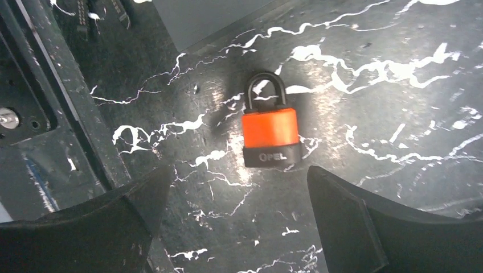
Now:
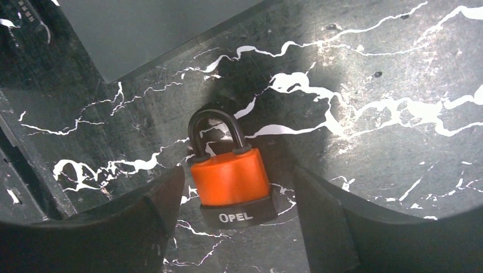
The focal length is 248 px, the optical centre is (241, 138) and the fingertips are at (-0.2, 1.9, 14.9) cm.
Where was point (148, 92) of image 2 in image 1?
[199, 65]
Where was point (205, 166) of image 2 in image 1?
[255, 115]
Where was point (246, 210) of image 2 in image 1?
[282, 151]
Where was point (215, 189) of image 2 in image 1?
[259, 133]
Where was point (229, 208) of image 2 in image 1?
[268, 149]
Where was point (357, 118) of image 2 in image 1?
[355, 77]
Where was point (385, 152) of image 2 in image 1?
[377, 103]
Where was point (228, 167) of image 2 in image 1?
[271, 117]
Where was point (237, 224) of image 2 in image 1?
[272, 164]
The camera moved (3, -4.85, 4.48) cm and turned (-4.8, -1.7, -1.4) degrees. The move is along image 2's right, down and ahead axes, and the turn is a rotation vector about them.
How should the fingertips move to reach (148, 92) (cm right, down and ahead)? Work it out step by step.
Match in image 1: (199, 65)
Lens distortion: small
Corrected for the turn = (199, 65) rotated by (4.8, 1.7, 1.4) degrees = (208, 41)
Shift in x = 208 - 148 = 60 px
Pixels from centre = 208 - 241 = -33 px
Depth = (focal length * move right - pixels from centre * move ahead) / shift = (248 * 3 - (-33) * 4.48) / 60 = (744 - (-147.84)) / 60 = 891.84 / 60 = 14.9 cm
Right of the camera = (x - centre x) * depth / focal length = (148 - 241) * 14.9 / 248 = -5.6 cm
Down from the camera = (y - centre y) * depth / focal length = (92 - 138) * 14.9 / 248 = -2.8 cm
From the fingertips = (right, down, depth) - fingertips = (-5.6, -2.8, 14.9) - (-0.2, 1.9, 14.9) = (-5.4, -4.7, 0.0) cm
Between the fingers? no
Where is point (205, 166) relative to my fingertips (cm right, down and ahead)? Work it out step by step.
Match in image 1: (255, 115)
Lens distortion: small
Corrected for the turn = (255, 115) rotated by (4.8, 1.7, 1.4) degrees = (263, 94)
Shift in y = 94 - 166 = -72 px
Pixels from centre = 94 - 138 = -44 px
Depth = (focal length * move down - pixels from centre * move ahead) / shift = (248 * (-4.85) - (-44) * 4.48) / (-72) = (-1202.8 - (-197.12)) / (-72) = -1005.68 / (-72) = 14.0 cm
Right of the camera = (x - centre x) * depth / focal length = (205 - 241) * 14.0 / 248 = -2.0 cm
Down from the camera = (y - centre y) * depth / focal length = (166 - 138) * 14.0 / 248 = 1.6 cm
From the fingertips = (right, down, depth) - fingertips = (-2.0, 1.6, 14.0) - (-0.2, 1.9, 14.9) = (-1.8, -0.3, -0.9) cm
Between the fingers? yes
